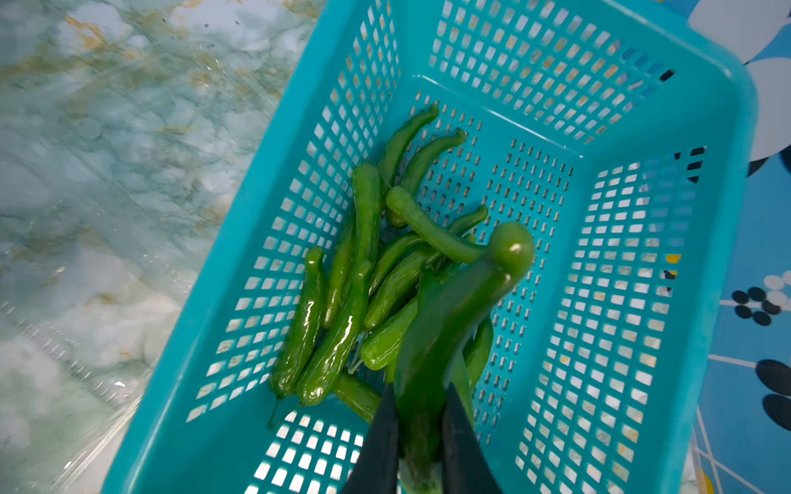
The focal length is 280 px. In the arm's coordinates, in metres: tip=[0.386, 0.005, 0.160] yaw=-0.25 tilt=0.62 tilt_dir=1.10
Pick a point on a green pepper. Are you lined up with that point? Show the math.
Green pepper: at (300, 338)
Going straight down, the gripper lands at: (388, 346)
Gap right in the picture ≈ -0.057 m
Gap up in the picture ≈ 0.002 m
Picture right, in the arm's axes = (cos(yaw), sin(yaw)) = (cos(-0.25), sin(-0.25)) = (0.969, -0.247)
Picture up, in the arm's axes = (-sin(yaw), cos(yaw)) = (0.247, 0.969)
Move = gap right * picture right + gap up * picture up = -0.057 * (0.969, -0.247) + 0.002 * (0.247, 0.969) = (-0.055, 0.016) m
New position = tip + move = (0.386, 0.005) + (-0.055, 0.016) = (0.331, 0.021) m
Length of the move = sqrt((-0.055)^2 + 0.016^2) = 0.057 m
Lined up (within 0.02 m)? 0.057 >= 0.02, so no
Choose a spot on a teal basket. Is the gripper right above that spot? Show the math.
Teal basket: at (602, 108)
Going straight down, the gripper lands at: (388, 346)
Gap right in the picture ≈ 0.174 m
Gap up in the picture ≈ 0.173 m
Picture right, in the arm's axes = (cos(yaw), sin(yaw)) = (cos(-0.25), sin(-0.25)) = (0.969, -0.247)
Picture up, in the arm's axes = (-sin(yaw), cos(yaw)) = (0.247, 0.969)
Move = gap right * picture right + gap up * picture up = 0.174 * (0.969, -0.247) + 0.173 * (0.247, 0.969) = (0.211, 0.125) m
New position = tip + move = (0.386, 0.005) + (0.211, 0.125) = (0.597, 0.130) m
Length of the move = sqrt(0.211^2 + 0.125^2) = 0.245 m
Lined up (within 0.02 m)? 0.245 >= 0.02, so no
